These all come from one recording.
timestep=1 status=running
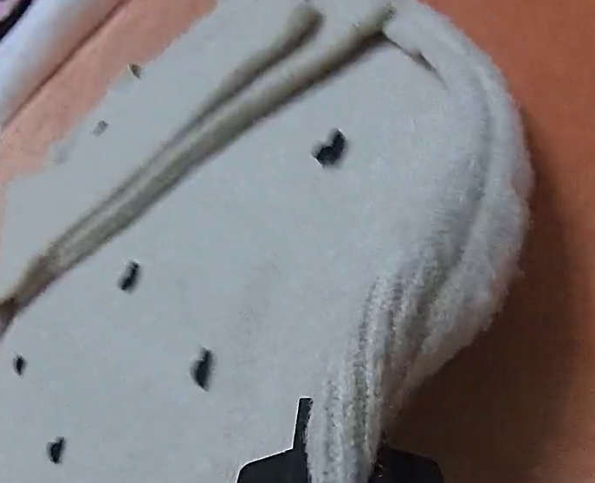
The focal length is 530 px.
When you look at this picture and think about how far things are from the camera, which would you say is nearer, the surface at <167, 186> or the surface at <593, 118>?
Looks like the surface at <593, 118>.

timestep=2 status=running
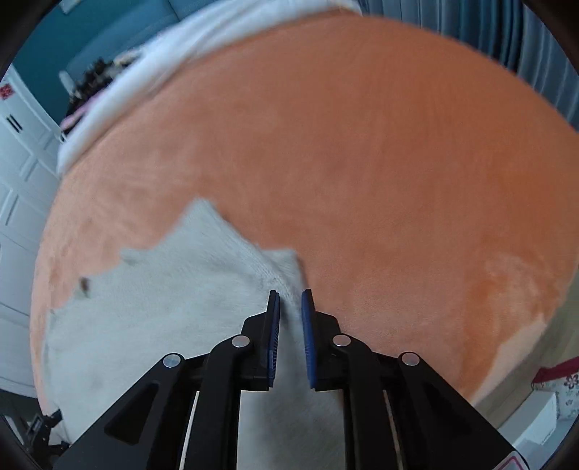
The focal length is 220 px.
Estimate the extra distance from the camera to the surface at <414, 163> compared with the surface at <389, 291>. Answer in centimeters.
Estimated 3.6 cm.

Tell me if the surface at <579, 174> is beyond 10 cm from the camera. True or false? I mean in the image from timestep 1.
True

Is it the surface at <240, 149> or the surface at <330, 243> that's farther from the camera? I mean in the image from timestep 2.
The farther one is the surface at <240, 149>.

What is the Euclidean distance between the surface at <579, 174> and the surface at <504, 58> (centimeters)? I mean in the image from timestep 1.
It comes to 8.0 cm.

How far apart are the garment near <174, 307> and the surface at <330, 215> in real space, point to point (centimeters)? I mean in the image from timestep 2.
The distance is about 14.6 cm.

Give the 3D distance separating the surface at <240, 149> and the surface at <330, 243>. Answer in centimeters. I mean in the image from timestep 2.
The distance is about 15.9 cm.

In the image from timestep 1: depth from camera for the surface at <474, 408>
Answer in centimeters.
Somewhere near 16.2 cm.

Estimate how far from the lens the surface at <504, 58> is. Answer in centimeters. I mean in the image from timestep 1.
That's 22.9 cm.

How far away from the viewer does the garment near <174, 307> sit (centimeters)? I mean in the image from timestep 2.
It's about 15.8 cm away.

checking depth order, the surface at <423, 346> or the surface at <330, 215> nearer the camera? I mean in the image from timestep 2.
The surface at <423, 346> sits closer.

